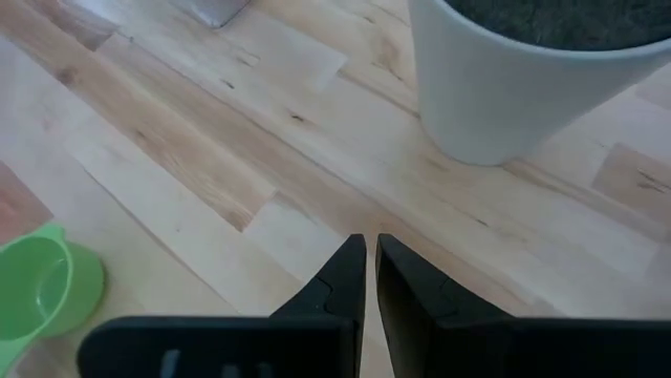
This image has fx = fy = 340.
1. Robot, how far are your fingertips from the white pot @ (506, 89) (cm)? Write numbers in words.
ten centimetres
